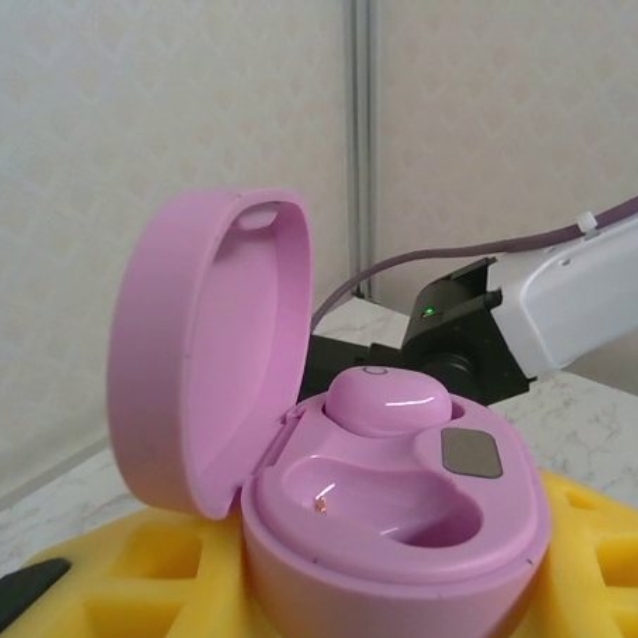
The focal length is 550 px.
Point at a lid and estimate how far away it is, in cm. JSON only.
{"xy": [211, 320], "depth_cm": 7.8}
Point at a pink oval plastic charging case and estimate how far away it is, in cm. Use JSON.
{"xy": [389, 496], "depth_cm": 7.2}
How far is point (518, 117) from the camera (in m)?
0.722
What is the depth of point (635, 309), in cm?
27.1
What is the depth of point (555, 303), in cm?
27.6
